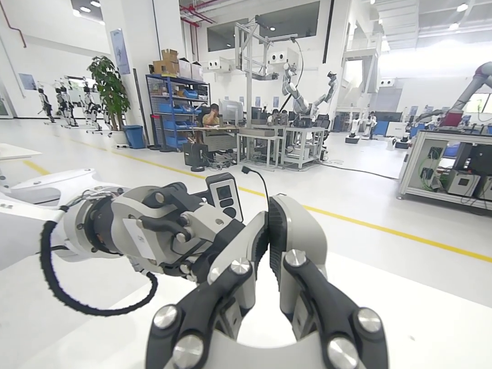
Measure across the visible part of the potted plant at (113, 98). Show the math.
Real span ≈ 55.5 cm
Edges: (102, 103), (126, 93)
Span in the image = √((126 - 102)² + (103 - 93)²) = 26 px
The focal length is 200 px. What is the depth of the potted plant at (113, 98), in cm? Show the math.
Depth = focal length · real span / span in the image = 200 · 55.5 / 26 = 426.9 cm
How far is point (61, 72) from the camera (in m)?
5.607
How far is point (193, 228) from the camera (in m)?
0.147
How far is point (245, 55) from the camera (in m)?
3.816
